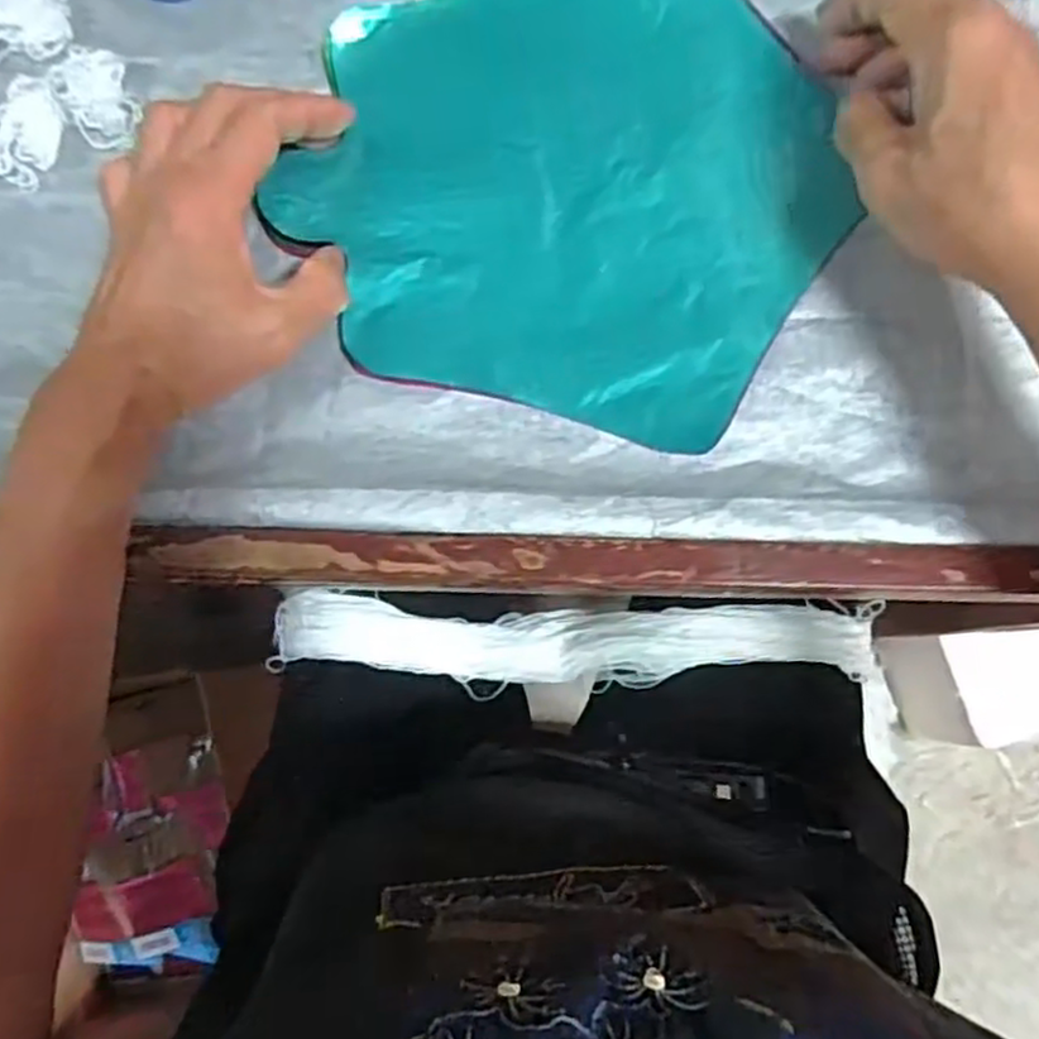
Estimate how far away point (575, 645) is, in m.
0.55
